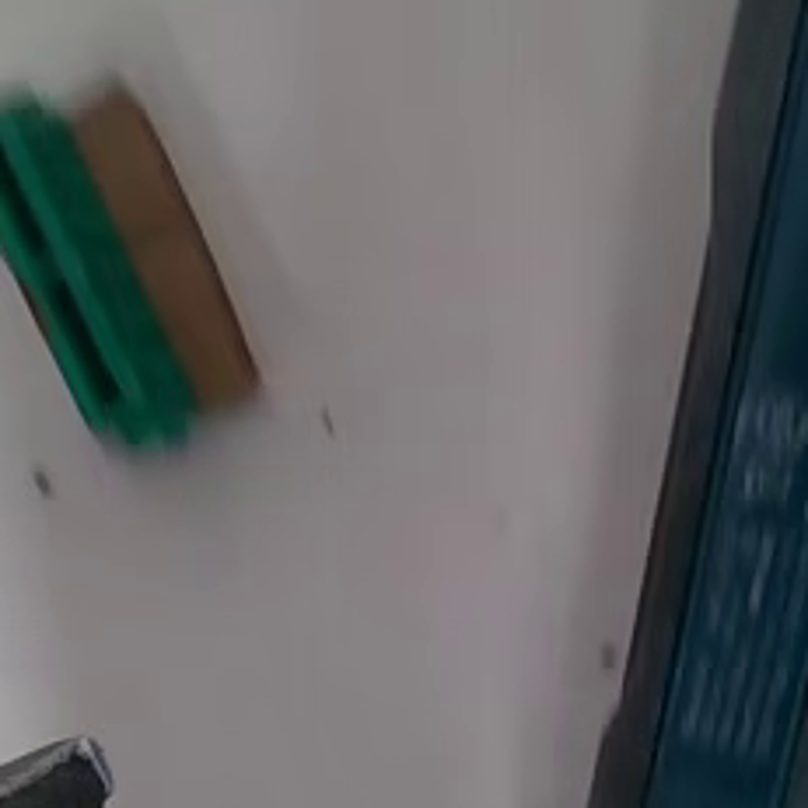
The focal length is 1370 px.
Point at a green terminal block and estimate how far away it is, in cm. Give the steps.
Position in the image: (26, 166)
Endpoints: (28, 299), (127, 253)
Size in pixels = √((127 - 28)² + (299 - 253)²) = 109 px
Real size ≈ 1.3 cm
Depth = focal length × real size / size in pixels = 1370 × 1.3 / 109 = 16.3 cm
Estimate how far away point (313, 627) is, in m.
0.174
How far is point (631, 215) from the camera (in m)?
0.147
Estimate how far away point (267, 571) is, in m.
0.173
